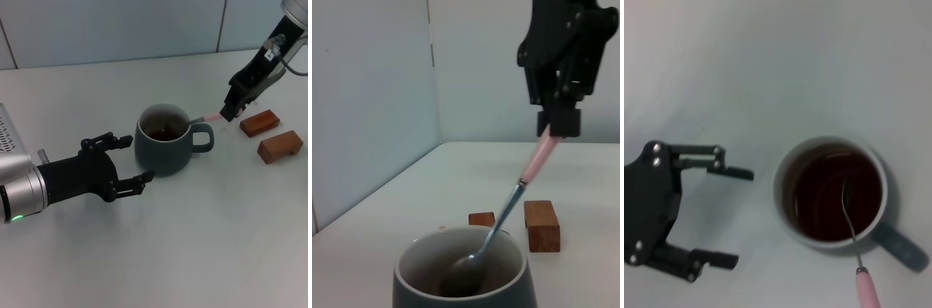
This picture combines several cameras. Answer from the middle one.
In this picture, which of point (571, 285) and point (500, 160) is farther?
point (500, 160)

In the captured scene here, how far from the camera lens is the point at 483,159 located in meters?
0.690

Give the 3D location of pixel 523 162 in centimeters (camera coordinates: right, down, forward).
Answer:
(9.5, 1.4, 65.6)

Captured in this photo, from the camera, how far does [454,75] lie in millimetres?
778

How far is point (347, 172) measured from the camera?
1.718 feet

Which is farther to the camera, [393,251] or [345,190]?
[345,190]

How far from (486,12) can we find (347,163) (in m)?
0.395

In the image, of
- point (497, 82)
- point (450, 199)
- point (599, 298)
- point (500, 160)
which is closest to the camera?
point (599, 298)

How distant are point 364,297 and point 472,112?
19.99 inches

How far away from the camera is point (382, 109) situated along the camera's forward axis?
0.603 metres

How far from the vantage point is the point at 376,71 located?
58.4 centimetres

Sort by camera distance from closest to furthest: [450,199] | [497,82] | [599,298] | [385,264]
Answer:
1. [599,298]
2. [385,264]
3. [450,199]
4. [497,82]

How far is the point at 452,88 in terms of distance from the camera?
787 millimetres

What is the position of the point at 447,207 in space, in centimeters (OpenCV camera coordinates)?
(-2.4, 7.0, 50.9)

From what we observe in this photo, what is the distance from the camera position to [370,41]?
1.854 ft

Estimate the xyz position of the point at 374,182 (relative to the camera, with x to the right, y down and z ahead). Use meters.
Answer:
(-0.139, 0.043, 0.586)

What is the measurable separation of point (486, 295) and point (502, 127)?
2.001 ft

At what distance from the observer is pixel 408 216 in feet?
1.618

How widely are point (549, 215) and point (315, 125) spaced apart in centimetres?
28.8

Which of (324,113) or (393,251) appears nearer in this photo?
(393,251)

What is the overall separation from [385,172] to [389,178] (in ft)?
0.050

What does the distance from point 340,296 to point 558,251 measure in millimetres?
209

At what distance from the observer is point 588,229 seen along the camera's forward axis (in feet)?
1.407
